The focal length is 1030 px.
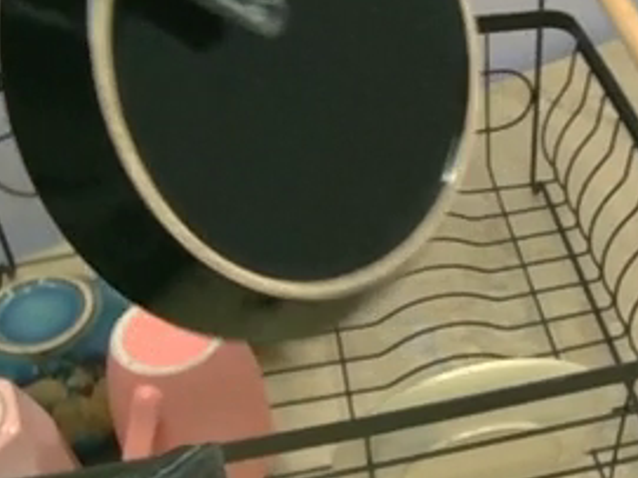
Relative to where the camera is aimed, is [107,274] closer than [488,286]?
Yes

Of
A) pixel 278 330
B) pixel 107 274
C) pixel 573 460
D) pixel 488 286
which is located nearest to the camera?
pixel 107 274

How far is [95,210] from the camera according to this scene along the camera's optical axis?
32.5cm

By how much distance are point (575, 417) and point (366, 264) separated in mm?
232

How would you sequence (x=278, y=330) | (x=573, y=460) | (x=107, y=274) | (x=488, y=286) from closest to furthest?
1. (x=107, y=274)
2. (x=278, y=330)
3. (x=573, y=460)
4. (x=488, y=286)

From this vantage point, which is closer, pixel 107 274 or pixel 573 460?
pixel 107 274

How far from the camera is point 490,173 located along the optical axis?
804 mm

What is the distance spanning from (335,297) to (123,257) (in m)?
0.075

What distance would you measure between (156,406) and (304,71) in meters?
0.233

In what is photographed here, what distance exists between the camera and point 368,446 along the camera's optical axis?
19.17 inches

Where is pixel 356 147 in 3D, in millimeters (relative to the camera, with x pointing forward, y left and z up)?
(375, -15, 33)

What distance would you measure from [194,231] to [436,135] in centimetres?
11.2

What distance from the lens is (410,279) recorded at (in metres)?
0.733

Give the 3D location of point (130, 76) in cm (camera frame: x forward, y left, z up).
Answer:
(32.1, 5.5, 4.9)

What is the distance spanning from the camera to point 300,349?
0.694m

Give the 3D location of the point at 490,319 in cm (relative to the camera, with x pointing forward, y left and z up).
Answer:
(69.7, -11.9, -5.5)

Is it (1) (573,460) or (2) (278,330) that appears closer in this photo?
(2) (278,330)

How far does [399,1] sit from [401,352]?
34.1cm

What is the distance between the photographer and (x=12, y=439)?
506 millimetres

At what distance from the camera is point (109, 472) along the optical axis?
46.9 centimetres

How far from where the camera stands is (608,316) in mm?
688

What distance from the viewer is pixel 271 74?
35.4 centimetres

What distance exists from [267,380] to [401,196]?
1.051 feet
